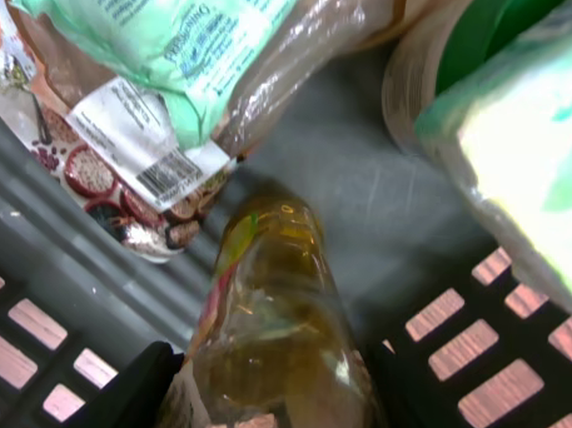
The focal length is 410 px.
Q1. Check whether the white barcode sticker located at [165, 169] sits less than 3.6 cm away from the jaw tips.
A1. no

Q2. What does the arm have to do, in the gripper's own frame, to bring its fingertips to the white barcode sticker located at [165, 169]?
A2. left 3.4 cm, up 2.3 cm and forward 7.2 cm

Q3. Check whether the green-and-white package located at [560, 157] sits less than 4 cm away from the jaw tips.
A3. no

